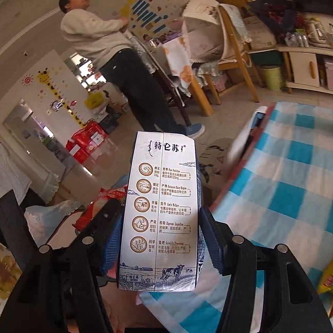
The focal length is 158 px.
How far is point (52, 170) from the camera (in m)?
2.894
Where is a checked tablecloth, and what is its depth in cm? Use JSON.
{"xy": [292, 184], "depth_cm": 20.6}
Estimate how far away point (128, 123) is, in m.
2.746
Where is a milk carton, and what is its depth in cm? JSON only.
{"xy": [161, 205], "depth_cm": 10.9}
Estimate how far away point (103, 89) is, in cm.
289.3
